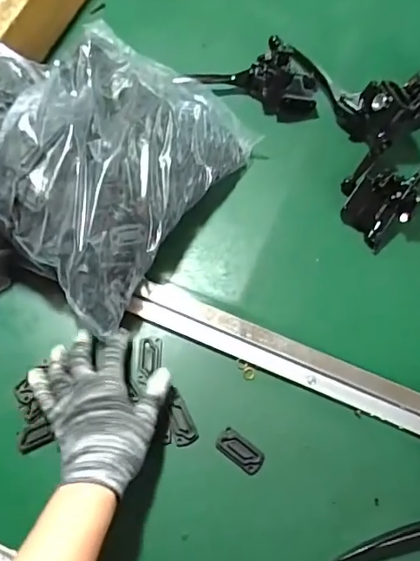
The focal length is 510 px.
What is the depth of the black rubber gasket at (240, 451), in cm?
50.6
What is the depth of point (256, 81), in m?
0.608
